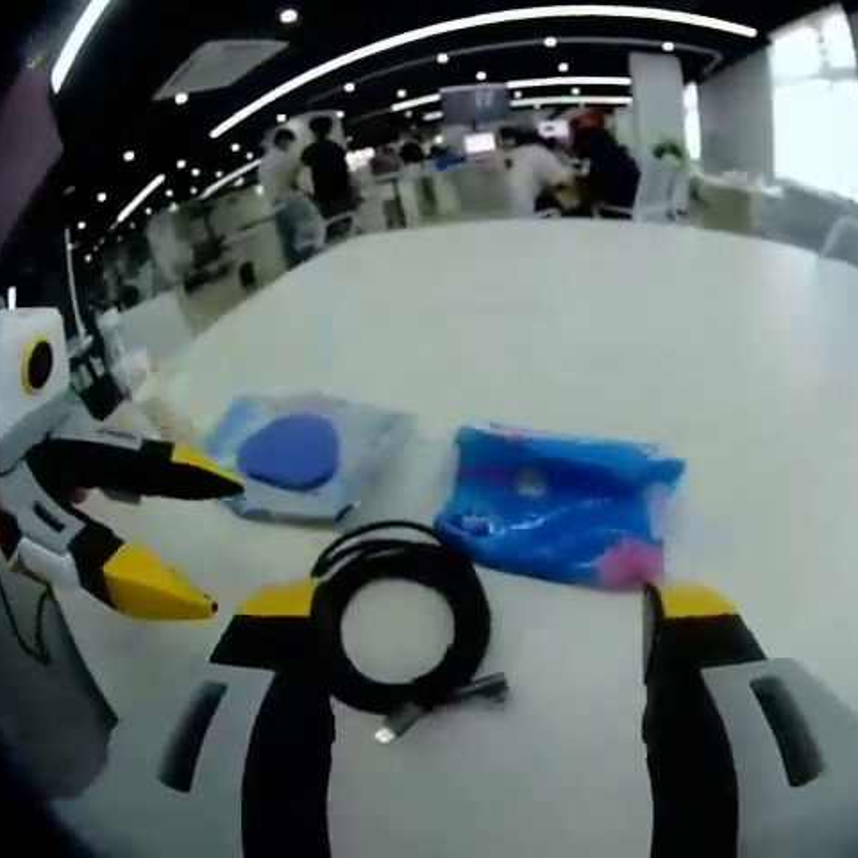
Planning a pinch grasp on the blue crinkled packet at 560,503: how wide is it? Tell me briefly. 8.3 cm or so.
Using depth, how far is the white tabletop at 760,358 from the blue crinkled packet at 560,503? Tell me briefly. roughly 29.2 cm
